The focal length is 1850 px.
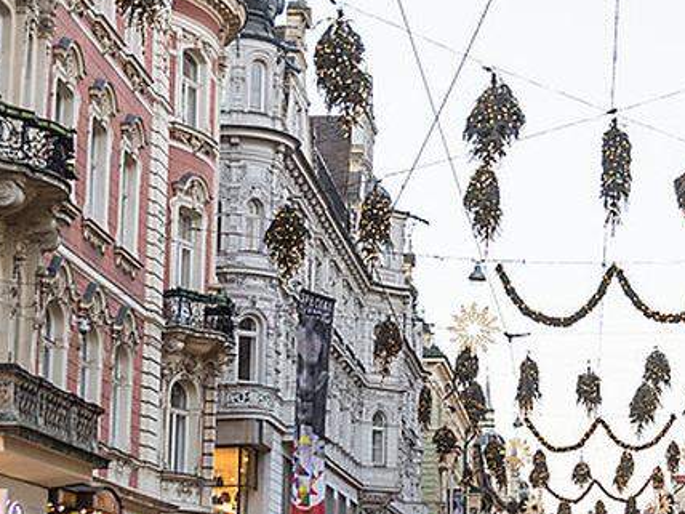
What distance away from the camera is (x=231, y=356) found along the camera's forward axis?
1749 inches

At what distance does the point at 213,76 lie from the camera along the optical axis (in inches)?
1692

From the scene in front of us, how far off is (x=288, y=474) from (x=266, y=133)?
30.3 feet

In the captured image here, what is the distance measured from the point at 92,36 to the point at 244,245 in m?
15.1

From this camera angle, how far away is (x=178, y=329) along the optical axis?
38745mm

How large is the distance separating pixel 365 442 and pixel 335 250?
38.7ft

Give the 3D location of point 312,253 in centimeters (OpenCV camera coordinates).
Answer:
(-85, -9, 5518)

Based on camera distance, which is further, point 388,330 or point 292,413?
point 292,413

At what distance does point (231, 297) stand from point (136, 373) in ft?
36.0

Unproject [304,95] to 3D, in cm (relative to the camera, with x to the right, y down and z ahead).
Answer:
(-105, -465, 5392)

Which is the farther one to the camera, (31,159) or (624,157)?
(31,159)

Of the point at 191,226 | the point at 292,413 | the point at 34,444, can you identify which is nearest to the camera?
the point at 34,444

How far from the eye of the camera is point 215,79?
141ft

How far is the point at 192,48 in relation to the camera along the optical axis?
137ft

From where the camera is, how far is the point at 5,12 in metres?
28.5

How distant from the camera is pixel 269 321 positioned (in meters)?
47.7

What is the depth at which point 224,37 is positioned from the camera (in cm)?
4323

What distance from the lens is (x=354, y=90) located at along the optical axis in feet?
56.7

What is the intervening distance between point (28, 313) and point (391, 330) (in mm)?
5600

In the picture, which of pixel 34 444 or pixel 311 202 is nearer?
pixel 34 444

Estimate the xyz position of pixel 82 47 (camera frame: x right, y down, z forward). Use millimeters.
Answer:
(-4356, -3538, 32178)

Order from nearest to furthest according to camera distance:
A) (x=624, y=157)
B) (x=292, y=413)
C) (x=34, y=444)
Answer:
(x=624, y=157)
(x=34, y=444)
(x=292, y=413)

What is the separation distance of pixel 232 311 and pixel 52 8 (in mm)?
12714
